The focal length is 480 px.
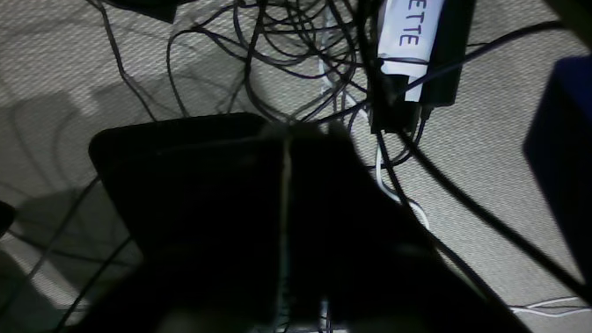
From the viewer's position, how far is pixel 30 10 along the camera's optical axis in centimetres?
66.3

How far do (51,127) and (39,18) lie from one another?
0.178 metres

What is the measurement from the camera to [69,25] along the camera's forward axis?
0.675 m

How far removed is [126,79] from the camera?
2.365ft

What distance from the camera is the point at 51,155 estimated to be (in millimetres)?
799

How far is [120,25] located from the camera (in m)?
0.676

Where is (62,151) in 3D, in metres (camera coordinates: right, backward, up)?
(-0.382, -0.792, 0.024)

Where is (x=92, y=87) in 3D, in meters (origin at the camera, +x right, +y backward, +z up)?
(-0.305, -0.729, 0.118)

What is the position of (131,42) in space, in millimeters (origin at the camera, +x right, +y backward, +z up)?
(-233, -690, 175)

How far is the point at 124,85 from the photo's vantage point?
0.726 metres

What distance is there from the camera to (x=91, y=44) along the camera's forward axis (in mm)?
691

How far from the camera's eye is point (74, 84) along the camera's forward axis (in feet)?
2.385

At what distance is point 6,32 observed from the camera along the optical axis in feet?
2.233

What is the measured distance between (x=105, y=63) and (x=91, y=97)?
0.216ft
